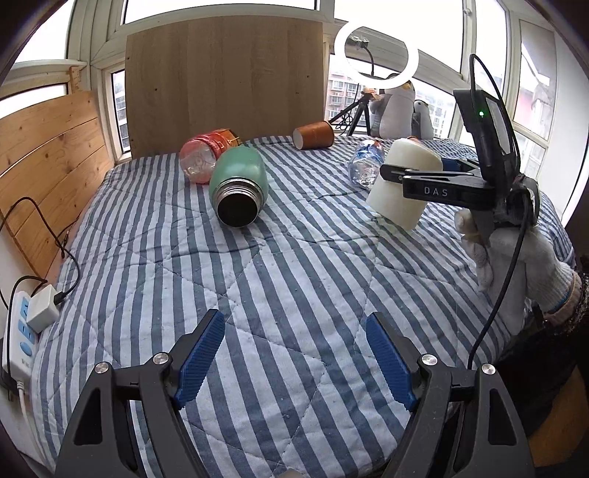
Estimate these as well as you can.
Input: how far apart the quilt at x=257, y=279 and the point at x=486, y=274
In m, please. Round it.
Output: 0.25 m
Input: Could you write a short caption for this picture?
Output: A gloved hand works a handheld gripper over a striped bedspread scattered with containers.
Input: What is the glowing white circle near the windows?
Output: A ring light
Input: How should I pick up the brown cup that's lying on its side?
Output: Grip it gently around its sides and turn it upright before setting it down.
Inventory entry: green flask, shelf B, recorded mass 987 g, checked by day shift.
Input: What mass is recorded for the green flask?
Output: The recorded mass of the green flask is 987 g.
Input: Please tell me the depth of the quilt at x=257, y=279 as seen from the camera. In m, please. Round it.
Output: 0.21 m
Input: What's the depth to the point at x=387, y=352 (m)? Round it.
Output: 0.08 m
